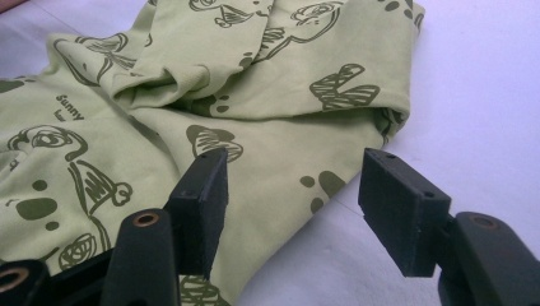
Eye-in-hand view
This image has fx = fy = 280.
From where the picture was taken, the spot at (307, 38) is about 20.2 centimeters away.
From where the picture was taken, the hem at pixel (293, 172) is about 13.1 centimeters away.
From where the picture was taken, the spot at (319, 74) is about 17.5 centimeters away.
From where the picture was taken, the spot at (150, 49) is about 20.9 centimeters away.
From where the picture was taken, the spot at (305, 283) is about 12.5 centimeters away.
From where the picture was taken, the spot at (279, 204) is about 12.0 centimeters away.
